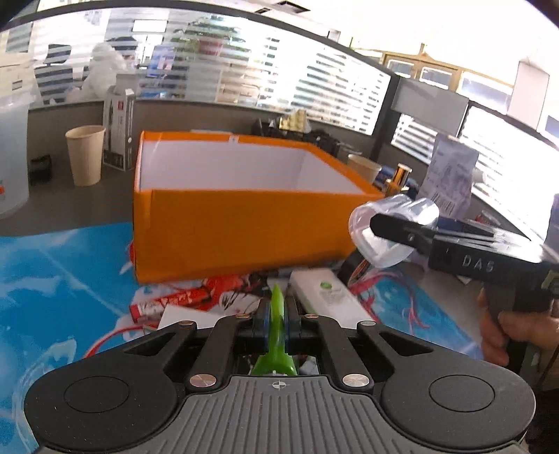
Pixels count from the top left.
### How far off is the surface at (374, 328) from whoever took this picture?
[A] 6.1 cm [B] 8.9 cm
B

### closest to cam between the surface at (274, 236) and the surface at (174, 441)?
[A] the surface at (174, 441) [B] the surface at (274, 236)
A

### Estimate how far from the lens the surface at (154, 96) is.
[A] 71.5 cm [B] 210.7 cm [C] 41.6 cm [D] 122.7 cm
C

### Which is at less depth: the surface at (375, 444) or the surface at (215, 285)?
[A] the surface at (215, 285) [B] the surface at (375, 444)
B

